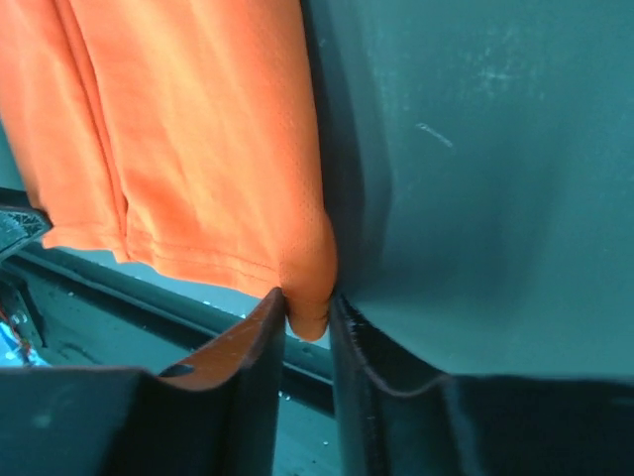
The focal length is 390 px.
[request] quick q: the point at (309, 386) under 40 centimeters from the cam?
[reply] yes
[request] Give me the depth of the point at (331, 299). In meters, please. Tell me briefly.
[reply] The range from the camera to the point at (331, 299) is 0.133 meters.
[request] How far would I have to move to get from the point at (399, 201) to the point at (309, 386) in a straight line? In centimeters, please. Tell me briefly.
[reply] The real-world distance between the point at (399, 201) and the point at (309, 386) is approximately 11.7 centimeters.
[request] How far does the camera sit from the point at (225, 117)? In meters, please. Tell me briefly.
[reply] Relative to the camera, the point at (225, 117) sits at a depth of 0.133 meters.
